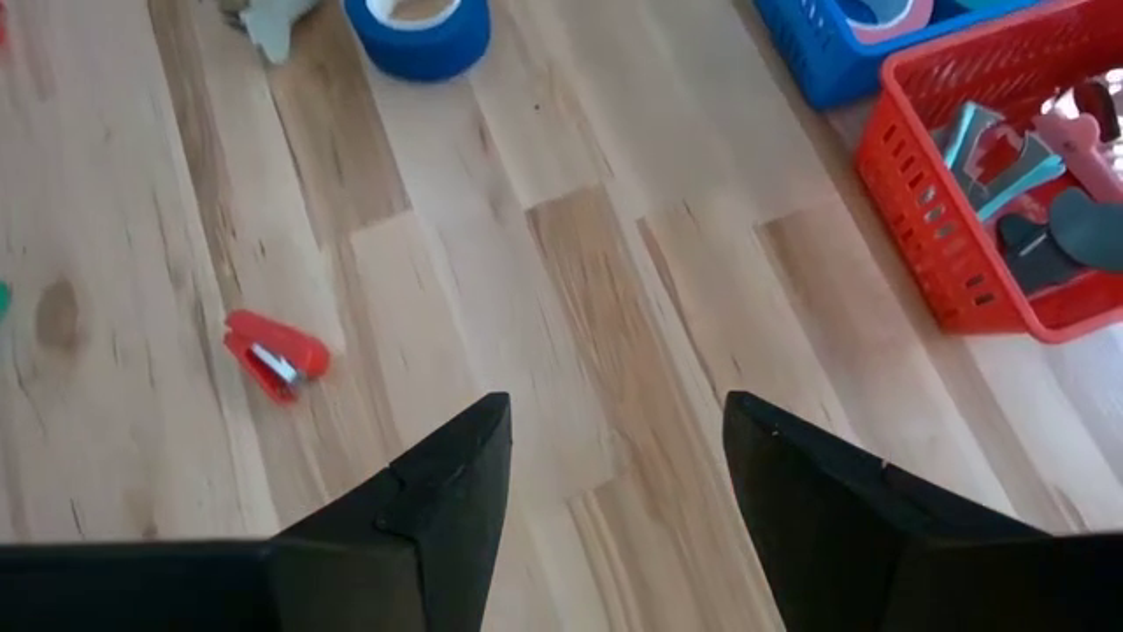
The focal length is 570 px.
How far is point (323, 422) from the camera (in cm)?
22.7
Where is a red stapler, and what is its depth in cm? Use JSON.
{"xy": [283, 357], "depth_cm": 21.8}
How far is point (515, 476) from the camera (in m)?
0.22
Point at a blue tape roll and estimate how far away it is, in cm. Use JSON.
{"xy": [430, 53], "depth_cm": 24.7}
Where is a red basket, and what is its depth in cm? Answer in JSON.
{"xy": [1001, 64], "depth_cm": 22.7}
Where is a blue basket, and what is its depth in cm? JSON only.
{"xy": [832, 62], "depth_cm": 22.6}
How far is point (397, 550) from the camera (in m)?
0.06
